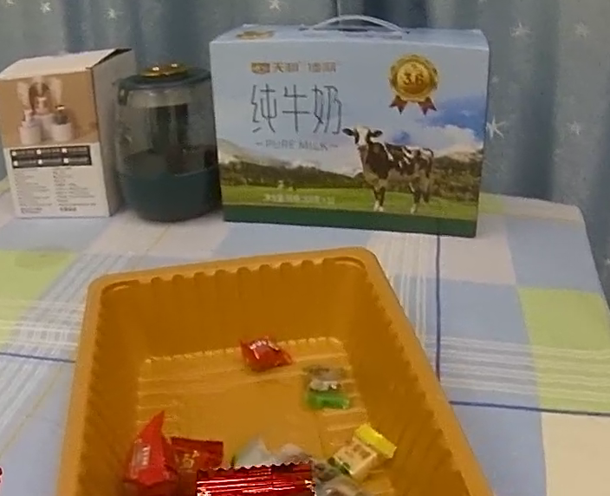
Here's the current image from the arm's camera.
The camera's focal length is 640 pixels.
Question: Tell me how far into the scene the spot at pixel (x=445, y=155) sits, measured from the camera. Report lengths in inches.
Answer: 25.1 inches.

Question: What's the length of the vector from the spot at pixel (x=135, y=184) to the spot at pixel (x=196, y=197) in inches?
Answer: 2.7 inches.

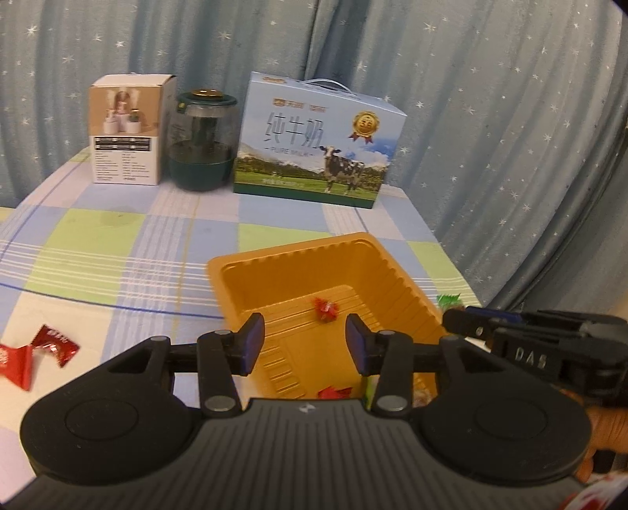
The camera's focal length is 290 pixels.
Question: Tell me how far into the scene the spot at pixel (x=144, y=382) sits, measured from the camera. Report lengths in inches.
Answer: 2.4 inches.

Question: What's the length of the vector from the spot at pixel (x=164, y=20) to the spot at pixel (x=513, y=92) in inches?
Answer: 37.6 inches.

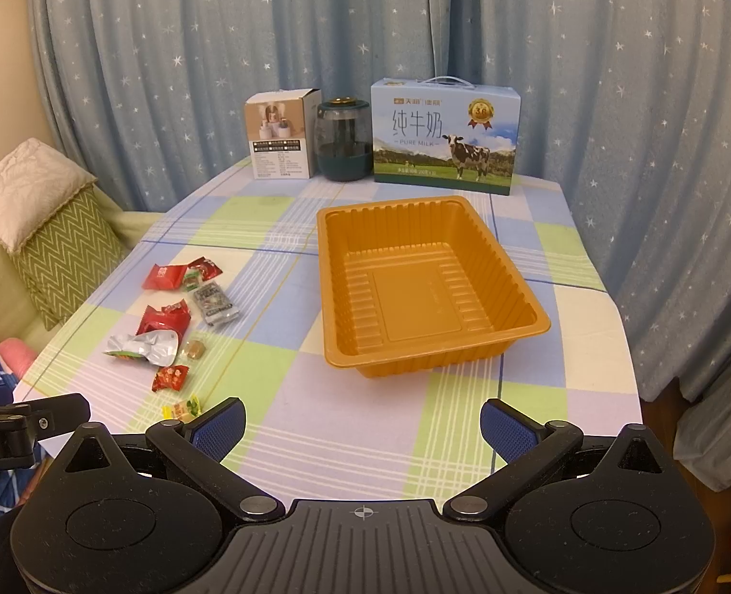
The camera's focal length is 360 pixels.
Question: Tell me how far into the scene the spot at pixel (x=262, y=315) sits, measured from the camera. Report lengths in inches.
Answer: 17.1 inches.

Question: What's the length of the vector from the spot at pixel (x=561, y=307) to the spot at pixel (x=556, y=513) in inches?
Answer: 17.1 inches.

